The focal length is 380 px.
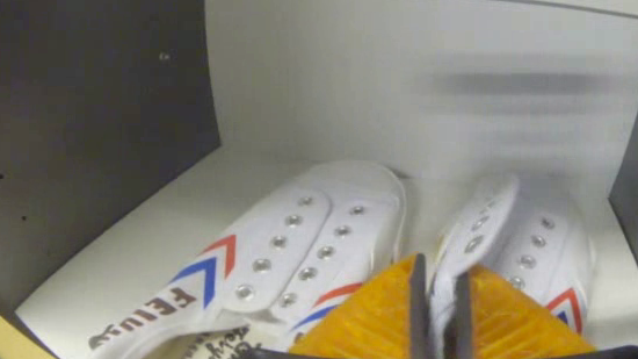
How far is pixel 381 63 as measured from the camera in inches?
9.60

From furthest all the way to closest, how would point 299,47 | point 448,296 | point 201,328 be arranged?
point 299,47, point 201,328, point 448,296

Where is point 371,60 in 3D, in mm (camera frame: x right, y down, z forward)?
(34, -92, 246)

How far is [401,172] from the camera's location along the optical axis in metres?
0.289

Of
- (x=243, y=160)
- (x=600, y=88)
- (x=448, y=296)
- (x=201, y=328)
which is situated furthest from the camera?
(x=243, y=160)

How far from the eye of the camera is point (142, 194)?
279mm

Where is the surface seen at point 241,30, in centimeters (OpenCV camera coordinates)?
(-6.8, -12.7, 27.7)

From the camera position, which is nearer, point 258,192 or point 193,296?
point 193,296

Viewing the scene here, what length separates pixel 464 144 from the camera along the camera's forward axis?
25.3 centimetres

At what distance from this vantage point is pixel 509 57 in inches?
7.99

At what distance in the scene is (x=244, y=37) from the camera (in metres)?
0.279

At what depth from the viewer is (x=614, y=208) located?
0.706 feet

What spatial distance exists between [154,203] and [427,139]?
0.713 ft

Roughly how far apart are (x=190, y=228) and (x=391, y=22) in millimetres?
207

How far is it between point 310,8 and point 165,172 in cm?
18.6

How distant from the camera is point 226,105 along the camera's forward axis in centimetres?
32.7

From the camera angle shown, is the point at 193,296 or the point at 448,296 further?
the point at 193,296

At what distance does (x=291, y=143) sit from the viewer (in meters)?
0.318

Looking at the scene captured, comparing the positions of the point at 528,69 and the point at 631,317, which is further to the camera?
the point at 528,69

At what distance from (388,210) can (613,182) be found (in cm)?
17.4

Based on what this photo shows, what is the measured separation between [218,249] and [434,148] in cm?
16.9

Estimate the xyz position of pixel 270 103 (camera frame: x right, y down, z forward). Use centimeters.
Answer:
(-4.1, -6.7, 30.4)

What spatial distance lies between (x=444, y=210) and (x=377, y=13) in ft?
0.521
